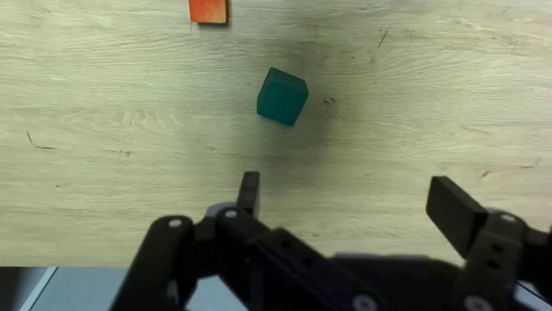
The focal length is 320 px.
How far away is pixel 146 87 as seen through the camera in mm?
418

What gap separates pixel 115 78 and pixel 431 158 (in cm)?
47.4

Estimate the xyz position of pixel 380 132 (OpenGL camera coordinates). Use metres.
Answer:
(0.153, 0.036, -0.472)

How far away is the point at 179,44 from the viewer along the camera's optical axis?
0.390m

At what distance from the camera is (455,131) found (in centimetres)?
47.6

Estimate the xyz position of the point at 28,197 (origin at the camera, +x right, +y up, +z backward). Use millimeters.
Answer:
(-398, -64, -505)

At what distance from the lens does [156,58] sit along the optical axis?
39.9cm

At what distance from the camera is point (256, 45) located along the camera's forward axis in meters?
0.396

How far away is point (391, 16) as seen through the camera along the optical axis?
1.270ft

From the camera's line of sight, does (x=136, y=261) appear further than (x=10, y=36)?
No

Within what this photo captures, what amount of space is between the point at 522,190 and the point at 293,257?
618 millimetres

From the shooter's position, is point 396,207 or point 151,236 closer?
point 151,236

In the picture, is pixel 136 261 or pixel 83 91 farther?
pixel 83 91

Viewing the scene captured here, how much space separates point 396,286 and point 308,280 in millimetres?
26

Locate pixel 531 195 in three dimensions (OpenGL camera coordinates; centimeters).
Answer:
(44.1, -6.8, -55.1)

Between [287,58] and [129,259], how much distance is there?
46.7 centimetres

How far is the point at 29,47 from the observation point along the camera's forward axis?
1.264ft

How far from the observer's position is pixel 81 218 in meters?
0.533

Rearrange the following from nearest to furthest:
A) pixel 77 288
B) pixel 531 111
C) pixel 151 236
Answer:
pixel 151 236
pixel 531 111
pixel 77 288

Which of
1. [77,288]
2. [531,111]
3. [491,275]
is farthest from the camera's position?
[77,288]

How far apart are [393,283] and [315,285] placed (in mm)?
26

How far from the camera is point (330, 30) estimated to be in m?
0.391

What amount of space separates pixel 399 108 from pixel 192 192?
1.124 feet
